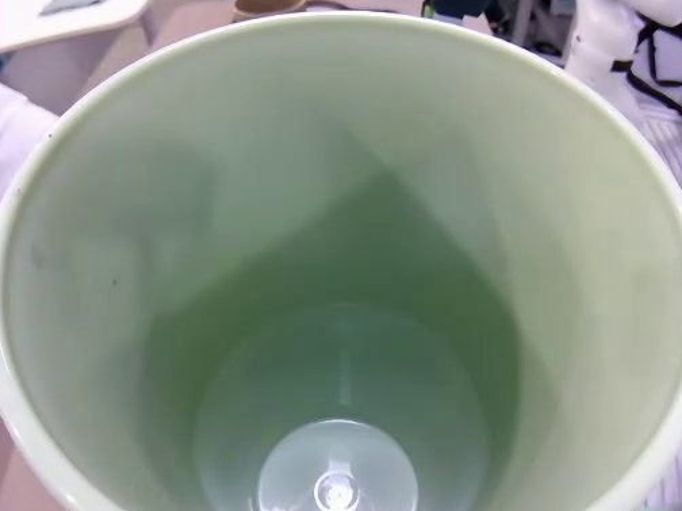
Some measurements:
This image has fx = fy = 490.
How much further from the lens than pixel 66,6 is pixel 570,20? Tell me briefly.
Approximately 65.8 in.
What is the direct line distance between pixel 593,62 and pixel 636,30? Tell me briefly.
Estimated: 4.0 in.
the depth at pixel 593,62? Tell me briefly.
28.3 in from the camera.
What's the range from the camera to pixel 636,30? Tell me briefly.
I'd say 25.9 in.
